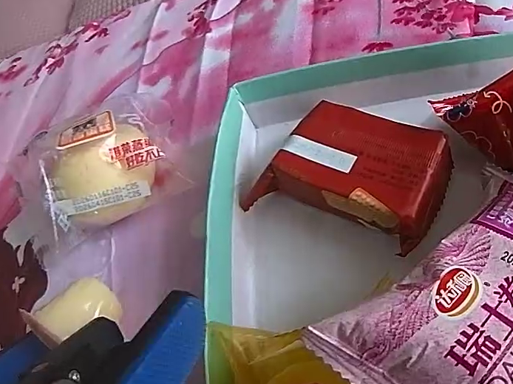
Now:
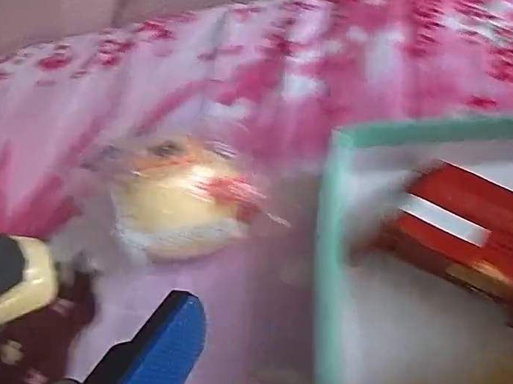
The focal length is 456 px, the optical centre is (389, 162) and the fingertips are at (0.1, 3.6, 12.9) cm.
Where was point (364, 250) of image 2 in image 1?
[258, 195]
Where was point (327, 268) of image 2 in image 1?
[214, 211]
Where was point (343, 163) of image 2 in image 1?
[239, 117]
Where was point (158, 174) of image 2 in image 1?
[78, 147]
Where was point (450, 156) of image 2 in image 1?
[337, 97]
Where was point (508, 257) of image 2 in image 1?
[386, 184]
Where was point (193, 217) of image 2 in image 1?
[108, 182]
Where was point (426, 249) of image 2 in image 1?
[303, 183]
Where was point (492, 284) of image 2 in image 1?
[371, 212]
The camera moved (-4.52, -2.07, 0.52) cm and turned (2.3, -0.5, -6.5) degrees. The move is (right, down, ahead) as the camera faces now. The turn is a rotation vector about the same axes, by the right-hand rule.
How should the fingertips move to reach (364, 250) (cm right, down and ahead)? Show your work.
Match in image 1: (258, 195)
Lens distortion: small
Without the rotation = (258, 195) rotated by (-2.3, 0.5, 6.5) degrees = (258, 198)
Disparity in x = 258 − 364 = -106 px
Pixels from centre = 258 − 389 = -131 px
Depth = (focal length × move right − pixels from centre × move ahead) ÷ disparity = (456 × (-4.52) − (-131) × 0.52) ÷ (-106) = (-2061.12 − (-68.12)) ÷ (-106) = -1993 ÷ (-106) = 18.8 cm
Right of the camera = (x − centre x) × depth ÷ focal length = (364 − 389) × 18.8 ÷ 456 = -1.0 cm
Down from the camera = (y − centre y) × depth ÷ focal length = (250 − 162) × 18.8 ÷ 456 = 3.6 cm
From the fingertips = (right, down, depth) − fingertips = (-1.0, 3.6, 18.8) − (0.1, 3.6, 12.9) = (-1.1, 0.0, 5.9) cm
Is that point where the fingertips would close? no
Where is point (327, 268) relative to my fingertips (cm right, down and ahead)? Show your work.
Match in image 1: (214, 211)
Lens distortion: significant, but it mostly cancels in the depth
Without the rotation = (214, 211) rotated by (-2.3, 0.5, 6.5) degrees = (212, 209)
Disparity in x = 212 − 327 = -115 px
Pixels from centre = 212 − 389 = -177 px
Depth = (focal length × move right − pixels from centre × move ahead) ÷ disparity = (456 × (-4.52) − (-177) × 0.52) ÷ (-115) = (-2061.12 − (-92.04)) ÷ (-115) = -1969.08 ÷ (-115) = 17.1 cm
Right of the camera = (x − centre x) × depth ÷ focal length = (327 − 389) × 17.1 ÷ 456 = -2.3 cm
Down from the camera = (y − centre y) × depth ÷ focal length = (268 − 162) × 17.1 ÷ 456 = 4.0 cm
From the fingertips = (right, down, depth) − fingertips = (-2.3, 4.0, 17.1) − (0.1, 3.6, 12.9) = (-2.4, 0.4, 4.2) cm
Is that point where the fingertips would close? no
